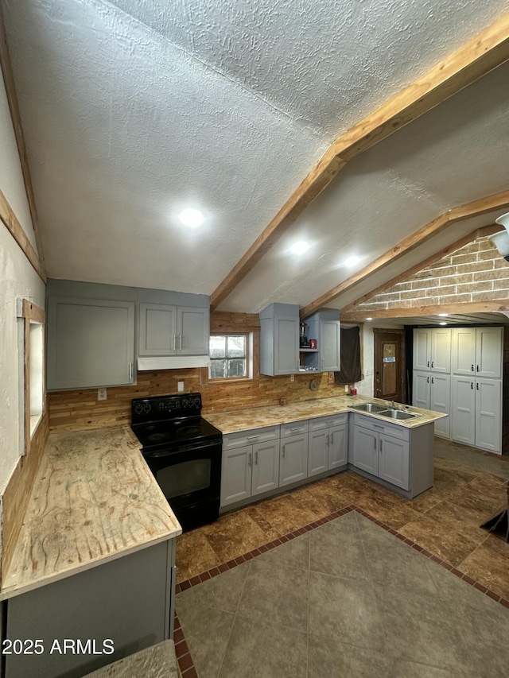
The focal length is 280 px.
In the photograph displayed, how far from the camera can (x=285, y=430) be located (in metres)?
3.29

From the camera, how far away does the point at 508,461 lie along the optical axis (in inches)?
167

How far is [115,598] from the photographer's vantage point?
4.27 ft

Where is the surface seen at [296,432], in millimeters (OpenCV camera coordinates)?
(502, 1127, 3369)

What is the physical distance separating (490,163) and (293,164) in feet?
4.44

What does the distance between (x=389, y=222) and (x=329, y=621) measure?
302cm

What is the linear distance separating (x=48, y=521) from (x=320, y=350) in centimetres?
333

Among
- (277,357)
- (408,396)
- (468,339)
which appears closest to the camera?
(277,357)

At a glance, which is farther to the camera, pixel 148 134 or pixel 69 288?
pixel 69 288

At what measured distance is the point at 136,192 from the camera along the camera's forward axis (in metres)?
1.69

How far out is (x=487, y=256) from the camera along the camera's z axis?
2971 mm

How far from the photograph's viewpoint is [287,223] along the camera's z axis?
6.60 ft

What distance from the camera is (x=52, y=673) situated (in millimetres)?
1160

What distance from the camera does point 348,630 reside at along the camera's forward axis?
5.87ft

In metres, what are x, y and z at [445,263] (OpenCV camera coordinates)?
(2.27, -0.90, 3.33)

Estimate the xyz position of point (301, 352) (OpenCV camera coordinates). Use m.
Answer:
(0.69, 0.20, 4.17)

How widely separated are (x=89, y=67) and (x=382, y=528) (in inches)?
152

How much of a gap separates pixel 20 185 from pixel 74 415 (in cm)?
207

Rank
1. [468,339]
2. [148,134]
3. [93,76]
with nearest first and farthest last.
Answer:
[93,76]
[148,134]
[468,339]

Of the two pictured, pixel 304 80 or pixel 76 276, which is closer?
pixel 304 80

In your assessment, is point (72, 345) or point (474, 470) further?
point (474, 470)

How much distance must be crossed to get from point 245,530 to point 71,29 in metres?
3.44

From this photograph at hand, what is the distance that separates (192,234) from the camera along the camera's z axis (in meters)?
2.12
